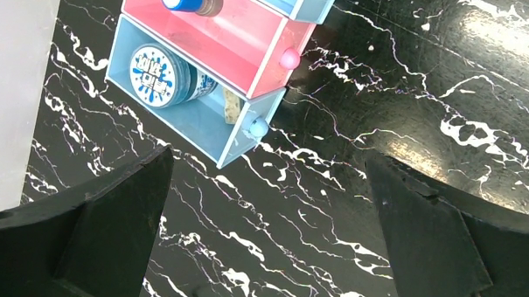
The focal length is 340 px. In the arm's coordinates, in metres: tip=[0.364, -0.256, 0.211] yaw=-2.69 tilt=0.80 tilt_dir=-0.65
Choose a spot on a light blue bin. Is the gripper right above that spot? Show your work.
Light blue bin: at (197, 119)
Going straight down, the gripper lands at: (356, 99)
Gap right in the image ~ -0.161 m
Gap up in the image ~ -0.029 m
Image right, in the arm's axes = (cos(yaw), sin(yaw)) = (cos(-2.69), sin(-2.69)) = (-0.900, -0.436)
Image up, in the arm's axes = (-sin(yaw), cos(yaw)) = (0.436, -0.900)
Move = gap right * image right + gap up * image up = -0.161 * (-0.900, -0.436) + (-0.029) * (0.436, -0.900) = (0.132, 0.096) m
Goal = tip + move = (0.364, -0.256) + (0.132, 0.096) = (0.496, -0.160) m
Length of the move = sqrt(0.132**2 + 0.096**2) = 0.163 m
Lined up (within 0.02 m)? 0.163 >= 0.02, so no
